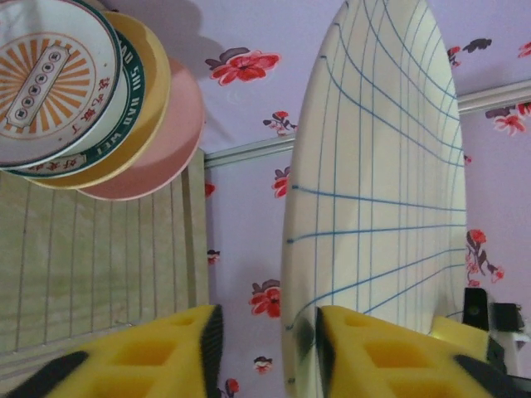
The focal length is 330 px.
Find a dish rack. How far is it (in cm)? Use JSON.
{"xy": [91, 269], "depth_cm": 44.4}
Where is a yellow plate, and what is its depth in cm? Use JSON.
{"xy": [152, 53], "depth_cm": 33.3}
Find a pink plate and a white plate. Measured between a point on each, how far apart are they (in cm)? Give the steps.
Pink plate: pixel (170, 152), depth ≈ 39.6 cm
White plate: pixel (60, 50), depth ≈ 31.1 cm
Difference in the image plane ≈ 12.0 cm
Depth difference = 39.6 - 31.1 = 8.5 cm
Total distance = sqrt(difference in the image plane^2 + depth difference^2) = sqrt(12.0^2 + 8.5^2) = 14.7 cm
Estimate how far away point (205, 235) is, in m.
0.761
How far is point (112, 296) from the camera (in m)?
0.470
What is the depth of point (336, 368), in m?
0.068
